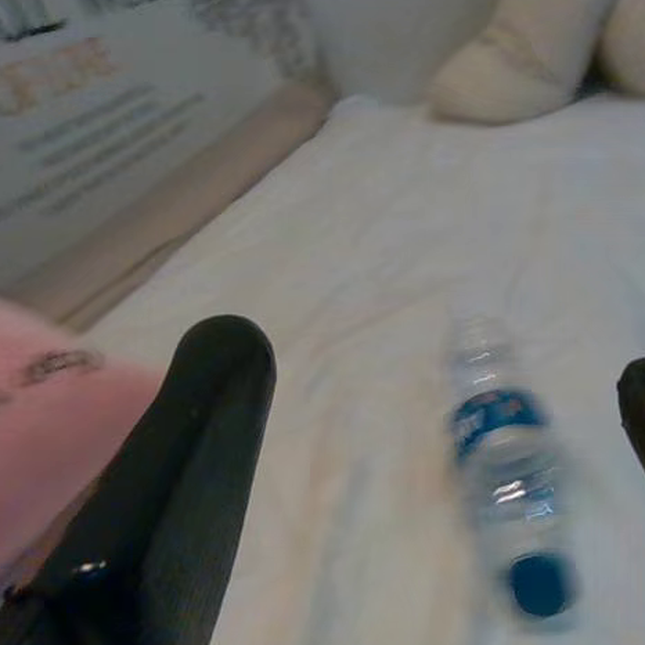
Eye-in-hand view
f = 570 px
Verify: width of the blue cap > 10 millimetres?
Yes.
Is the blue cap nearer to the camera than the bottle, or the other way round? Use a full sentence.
In the depth comparison of the bottle and the blue cap, the closer one is the blue cap.
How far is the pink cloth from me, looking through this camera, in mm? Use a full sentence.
Relative to the camera, the pink cloth sits at a depth of 320 millimetres.
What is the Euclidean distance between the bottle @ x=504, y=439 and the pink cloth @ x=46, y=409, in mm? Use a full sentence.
Between the bottle @ x=504, y=439 and the pink cloth @ x=46, y=409, the distance is 257 millimetres.
